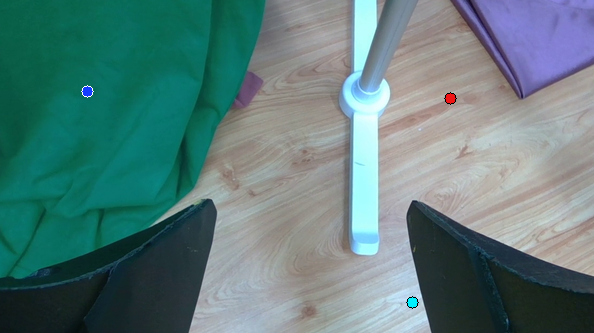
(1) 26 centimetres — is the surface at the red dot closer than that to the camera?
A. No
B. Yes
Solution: A
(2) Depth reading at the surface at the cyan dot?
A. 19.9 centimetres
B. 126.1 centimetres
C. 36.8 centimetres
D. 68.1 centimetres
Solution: C
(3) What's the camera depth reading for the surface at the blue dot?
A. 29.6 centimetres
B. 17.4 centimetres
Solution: A
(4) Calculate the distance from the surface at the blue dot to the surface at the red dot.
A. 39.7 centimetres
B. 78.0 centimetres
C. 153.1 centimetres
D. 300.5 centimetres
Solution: A
